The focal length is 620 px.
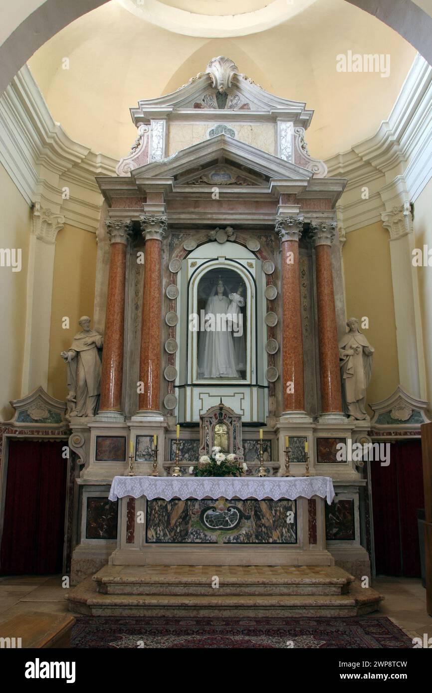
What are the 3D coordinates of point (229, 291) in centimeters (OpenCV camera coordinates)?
(22, -92, 1038)

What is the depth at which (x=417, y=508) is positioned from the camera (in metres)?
9.64

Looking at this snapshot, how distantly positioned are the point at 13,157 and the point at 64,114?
8.79 ft

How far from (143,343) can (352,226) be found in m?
5.04

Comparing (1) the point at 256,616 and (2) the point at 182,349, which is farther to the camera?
(2) the point at 182,349

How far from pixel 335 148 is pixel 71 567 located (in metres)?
9.28

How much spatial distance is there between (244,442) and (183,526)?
2.18 meters

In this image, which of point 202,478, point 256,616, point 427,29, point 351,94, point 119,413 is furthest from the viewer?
point 351,94

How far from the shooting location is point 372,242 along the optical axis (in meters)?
11.8

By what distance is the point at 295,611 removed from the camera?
21.4 ft

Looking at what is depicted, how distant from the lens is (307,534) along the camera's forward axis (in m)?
7.84

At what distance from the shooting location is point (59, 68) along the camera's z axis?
12016mm

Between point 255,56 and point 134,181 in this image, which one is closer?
point 134,181

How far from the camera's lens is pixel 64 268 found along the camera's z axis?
1165cm

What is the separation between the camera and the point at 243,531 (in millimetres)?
7777

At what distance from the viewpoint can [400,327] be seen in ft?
36.1

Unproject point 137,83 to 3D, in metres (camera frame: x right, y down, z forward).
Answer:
(-1.64, -5.50, 13.04)

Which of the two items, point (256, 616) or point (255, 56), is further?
point (255, 56)

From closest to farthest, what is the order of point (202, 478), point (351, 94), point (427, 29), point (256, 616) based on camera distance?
point (427, 29), point (256, 616), point (202, 478), point (351, 94)

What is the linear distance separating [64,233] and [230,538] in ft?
22.1

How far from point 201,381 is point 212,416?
3.02 feet

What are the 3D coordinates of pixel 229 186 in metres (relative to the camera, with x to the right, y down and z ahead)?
(0.22, -2.65, 10.32)

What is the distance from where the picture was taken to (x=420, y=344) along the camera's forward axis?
10586mm
